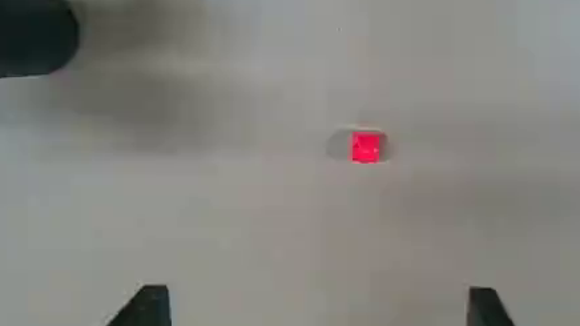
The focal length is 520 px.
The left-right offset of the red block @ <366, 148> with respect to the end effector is 2.0 cm right.
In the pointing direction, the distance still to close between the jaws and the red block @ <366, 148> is 43.2 cm.
